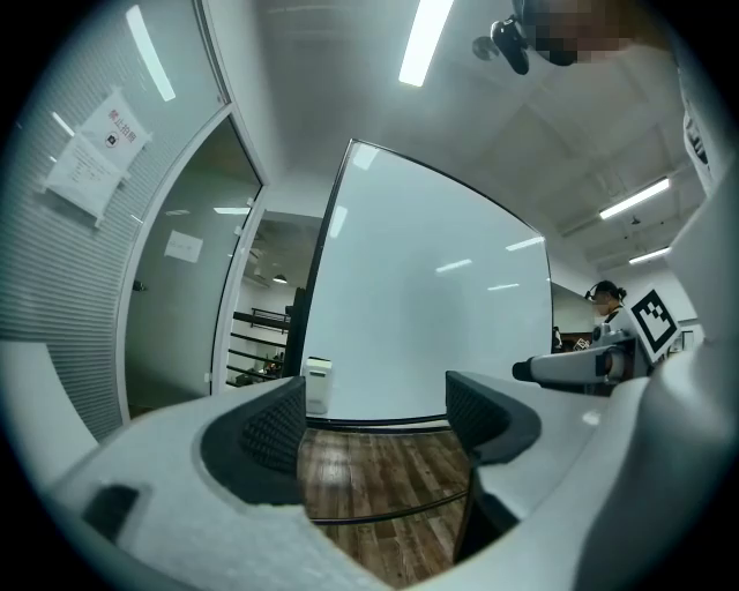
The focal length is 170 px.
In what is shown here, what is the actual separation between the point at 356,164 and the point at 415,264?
383 mm

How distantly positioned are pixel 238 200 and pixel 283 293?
78.40 inches

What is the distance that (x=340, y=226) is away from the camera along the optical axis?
0.450 meters

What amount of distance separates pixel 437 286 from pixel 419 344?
0.180m

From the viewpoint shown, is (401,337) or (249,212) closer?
(401,337)

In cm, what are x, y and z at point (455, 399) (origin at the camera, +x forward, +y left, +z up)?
(7.0, -3.9, -5.0)

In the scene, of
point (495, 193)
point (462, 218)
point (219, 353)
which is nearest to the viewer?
point (462, 218)

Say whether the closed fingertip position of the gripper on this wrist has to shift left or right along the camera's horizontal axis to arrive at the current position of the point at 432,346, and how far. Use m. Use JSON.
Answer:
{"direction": "right", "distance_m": 0.168}

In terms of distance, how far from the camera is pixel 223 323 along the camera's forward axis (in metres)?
1.278

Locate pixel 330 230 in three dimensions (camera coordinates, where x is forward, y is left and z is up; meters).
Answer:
(0.441, 0.109, 0.171)

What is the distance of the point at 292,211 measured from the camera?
164.7 cm

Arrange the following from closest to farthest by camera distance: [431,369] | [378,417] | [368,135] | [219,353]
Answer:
[378,417], [431,369], [219,353], [368,135]

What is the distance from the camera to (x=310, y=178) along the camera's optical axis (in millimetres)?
1735

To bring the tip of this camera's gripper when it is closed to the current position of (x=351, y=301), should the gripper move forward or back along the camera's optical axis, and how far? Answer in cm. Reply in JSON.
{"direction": "forward", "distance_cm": 32.3}

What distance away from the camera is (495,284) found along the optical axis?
0.585 metres

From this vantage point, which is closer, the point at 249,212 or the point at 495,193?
the point at 249,212

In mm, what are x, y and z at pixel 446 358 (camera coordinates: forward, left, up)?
(488, -225, -194)

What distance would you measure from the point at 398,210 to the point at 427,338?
0.396m

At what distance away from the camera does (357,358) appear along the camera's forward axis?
419 mm

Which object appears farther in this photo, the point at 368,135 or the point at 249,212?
the point at 368,135

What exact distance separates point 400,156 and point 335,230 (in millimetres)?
413

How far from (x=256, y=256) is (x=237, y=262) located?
1.932 m

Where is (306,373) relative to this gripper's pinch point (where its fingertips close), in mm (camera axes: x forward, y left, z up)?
(210, 139, -105)

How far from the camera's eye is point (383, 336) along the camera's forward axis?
1.459 feet

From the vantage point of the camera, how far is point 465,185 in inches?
24.52

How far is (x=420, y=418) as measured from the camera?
44.1 cm

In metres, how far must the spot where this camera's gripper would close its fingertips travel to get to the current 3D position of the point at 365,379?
0.348
